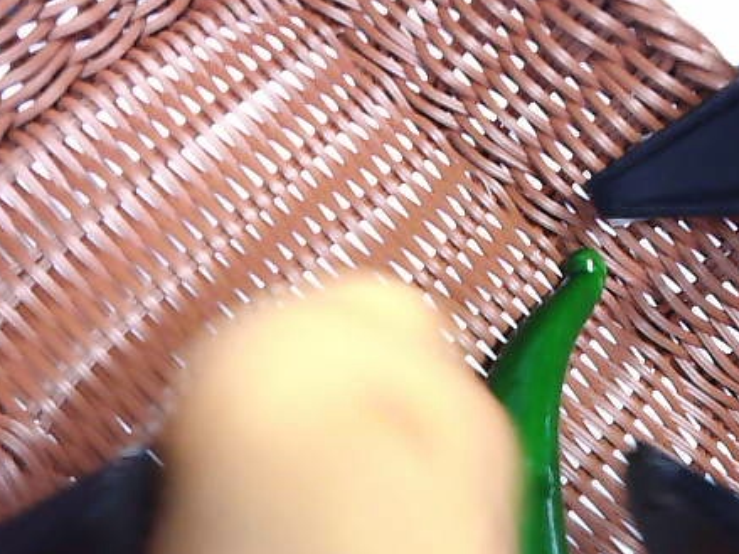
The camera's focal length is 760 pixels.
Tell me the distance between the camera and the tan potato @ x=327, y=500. 0.106 meters.
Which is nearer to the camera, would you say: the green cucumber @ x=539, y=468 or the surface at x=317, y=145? The green cucumber @ x=539, y=468.
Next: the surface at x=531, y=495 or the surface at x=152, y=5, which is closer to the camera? The surface at x=531, y=495.
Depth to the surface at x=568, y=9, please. 0.185 meters.
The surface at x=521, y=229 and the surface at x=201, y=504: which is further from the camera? The surface at x=521, y=229.
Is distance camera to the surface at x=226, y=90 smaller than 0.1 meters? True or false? False.
